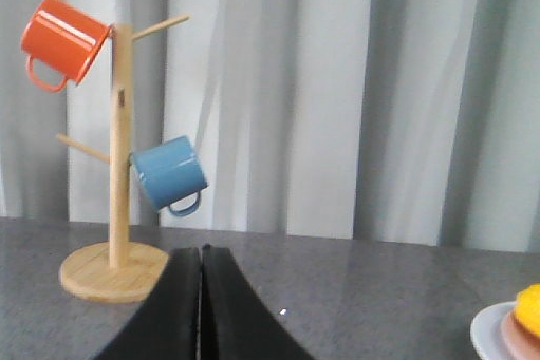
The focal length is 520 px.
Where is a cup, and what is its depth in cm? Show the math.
Pixel: (167, 169)
Endpoints: (143, 190), (201, 168)
Size in pixels = √((201 − 143)² + (190 − 168)²) = 62 px
Physical size ≈ 6.7 cm
Distance from the camera = focal length × physical size ÷ size in pixels = 520 × 6.7 ÷ 62 = 56.2 cm
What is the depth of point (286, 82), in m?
0.71
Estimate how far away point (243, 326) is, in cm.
8.0
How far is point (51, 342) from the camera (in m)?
0.48
